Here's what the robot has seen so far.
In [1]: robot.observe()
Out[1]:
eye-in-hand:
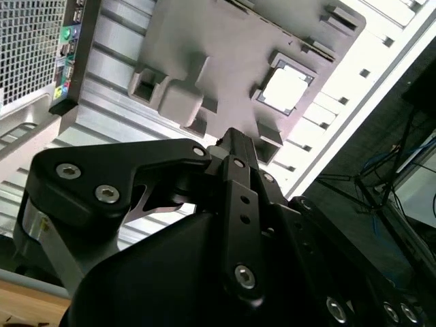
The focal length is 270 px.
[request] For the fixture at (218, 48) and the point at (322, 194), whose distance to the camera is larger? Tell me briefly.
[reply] That's the point at (322, 194).
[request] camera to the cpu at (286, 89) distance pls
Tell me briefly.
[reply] About 32.1 cm.
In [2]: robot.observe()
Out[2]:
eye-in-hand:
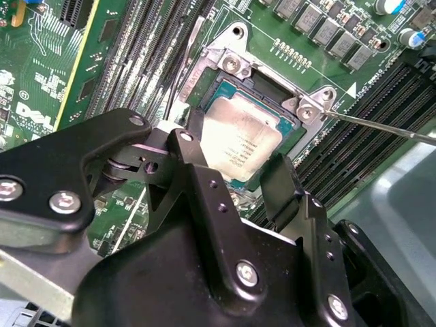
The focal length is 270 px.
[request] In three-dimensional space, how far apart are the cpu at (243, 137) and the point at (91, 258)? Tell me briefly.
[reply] Somewhere around 10.0 cm.
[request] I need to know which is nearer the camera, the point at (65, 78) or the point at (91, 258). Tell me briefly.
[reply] The nearer one is the point at (91, 258).
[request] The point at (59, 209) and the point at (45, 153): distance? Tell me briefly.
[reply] Close to 2.1 cm.
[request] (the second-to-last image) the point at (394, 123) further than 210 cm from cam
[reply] no
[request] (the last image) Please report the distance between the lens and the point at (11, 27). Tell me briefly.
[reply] Roughly 12.9 cm.
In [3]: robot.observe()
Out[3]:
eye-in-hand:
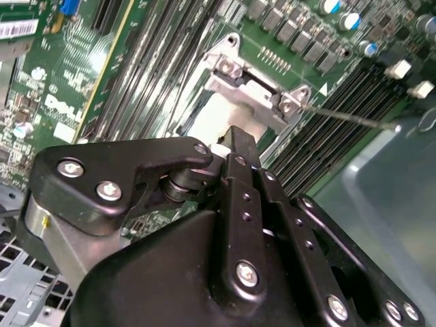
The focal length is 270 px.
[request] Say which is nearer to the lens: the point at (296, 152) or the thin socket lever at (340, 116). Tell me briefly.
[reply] That's the thin socket lever at (340, 116).
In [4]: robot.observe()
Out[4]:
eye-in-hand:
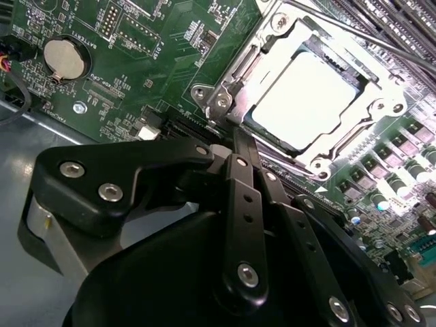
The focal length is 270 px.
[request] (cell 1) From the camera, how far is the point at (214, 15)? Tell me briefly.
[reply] 29.8 cm, roughly.
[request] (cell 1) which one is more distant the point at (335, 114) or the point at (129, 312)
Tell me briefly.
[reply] The point at (335, 114), it's more distant.
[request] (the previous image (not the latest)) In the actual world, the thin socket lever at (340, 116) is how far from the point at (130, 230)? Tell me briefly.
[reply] It comes to 19.0 cm.
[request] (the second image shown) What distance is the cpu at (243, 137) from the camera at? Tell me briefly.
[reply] Depth: 14.7 cm.
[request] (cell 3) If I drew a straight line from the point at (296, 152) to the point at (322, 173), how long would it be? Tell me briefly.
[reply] ~2.8 cm
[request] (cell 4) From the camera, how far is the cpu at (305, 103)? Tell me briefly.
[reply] Depth: 14.1 cm.
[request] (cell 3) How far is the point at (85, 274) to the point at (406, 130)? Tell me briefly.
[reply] Around 19.6 cm, point to point.
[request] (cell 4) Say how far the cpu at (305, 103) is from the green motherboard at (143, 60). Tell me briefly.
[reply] Just about 8.8 cm.
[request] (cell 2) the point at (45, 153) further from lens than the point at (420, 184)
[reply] no
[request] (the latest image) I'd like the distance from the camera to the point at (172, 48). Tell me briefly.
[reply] Approximately 13.7 cm.
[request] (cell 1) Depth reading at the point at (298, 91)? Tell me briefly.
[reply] The point at (298, 91) sits about 32.2 cm away.
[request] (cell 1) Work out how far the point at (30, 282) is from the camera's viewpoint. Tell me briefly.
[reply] I'd estimate 85.3 cm.
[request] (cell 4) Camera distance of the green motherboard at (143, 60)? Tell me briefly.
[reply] Approximately 14.1 cm.
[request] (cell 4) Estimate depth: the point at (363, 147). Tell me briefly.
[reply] About 16.3 cm.
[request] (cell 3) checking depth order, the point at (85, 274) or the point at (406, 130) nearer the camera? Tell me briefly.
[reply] The point at (85, 274) is closer to the camera.
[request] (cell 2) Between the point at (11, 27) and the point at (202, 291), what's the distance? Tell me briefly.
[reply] Looks like 15.1 cm.
